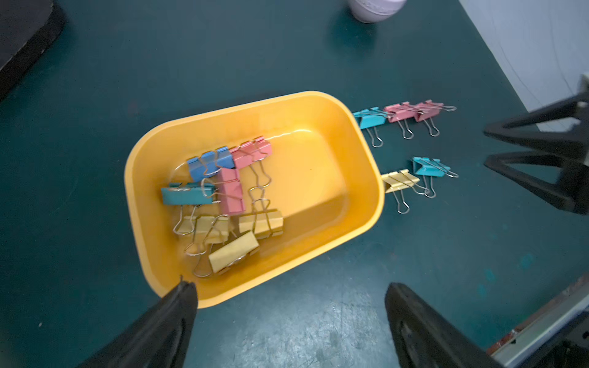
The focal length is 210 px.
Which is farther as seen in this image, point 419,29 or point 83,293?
point 419,29

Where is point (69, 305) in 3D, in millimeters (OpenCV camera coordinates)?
(-212, 114, 196)

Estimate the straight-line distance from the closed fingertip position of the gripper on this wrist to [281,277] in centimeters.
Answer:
15.9

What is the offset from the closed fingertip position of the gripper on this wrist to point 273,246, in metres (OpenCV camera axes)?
(-0.022, 0.025, 0.149)

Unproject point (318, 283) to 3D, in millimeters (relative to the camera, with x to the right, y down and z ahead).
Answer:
(33, 119, 249)

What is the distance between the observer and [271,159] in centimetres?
27.6

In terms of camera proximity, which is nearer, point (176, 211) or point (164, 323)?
point (164, 323)

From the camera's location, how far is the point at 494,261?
309mm

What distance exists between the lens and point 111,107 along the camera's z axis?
25.3cm

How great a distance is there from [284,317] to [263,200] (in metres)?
0.13

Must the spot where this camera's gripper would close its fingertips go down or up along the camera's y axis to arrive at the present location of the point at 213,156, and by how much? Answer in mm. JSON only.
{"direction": "up", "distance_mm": 75}

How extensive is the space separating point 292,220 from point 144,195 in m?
0.16

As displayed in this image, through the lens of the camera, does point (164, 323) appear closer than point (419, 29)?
Yes

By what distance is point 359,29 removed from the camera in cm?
38.1

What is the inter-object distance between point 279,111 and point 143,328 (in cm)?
21.6

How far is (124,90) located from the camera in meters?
0.26

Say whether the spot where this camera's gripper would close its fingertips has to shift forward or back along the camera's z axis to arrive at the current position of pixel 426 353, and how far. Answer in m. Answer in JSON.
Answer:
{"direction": "back", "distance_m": 0.025}

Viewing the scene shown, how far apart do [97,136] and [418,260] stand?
17.03 inches

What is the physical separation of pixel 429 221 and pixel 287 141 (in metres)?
0.24

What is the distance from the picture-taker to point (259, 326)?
0.22 metres

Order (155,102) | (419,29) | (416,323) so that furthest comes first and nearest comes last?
(419,29)
(155,102)
(416,323)

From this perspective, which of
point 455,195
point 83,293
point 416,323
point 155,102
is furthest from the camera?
point 455,195

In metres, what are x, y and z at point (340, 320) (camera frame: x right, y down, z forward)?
(0.058, 0.157, 0.243)

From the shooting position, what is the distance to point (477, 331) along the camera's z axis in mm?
273

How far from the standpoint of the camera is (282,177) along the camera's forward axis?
0.27 meters

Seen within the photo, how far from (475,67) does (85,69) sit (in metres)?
0.67

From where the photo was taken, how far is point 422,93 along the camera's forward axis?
371 mm
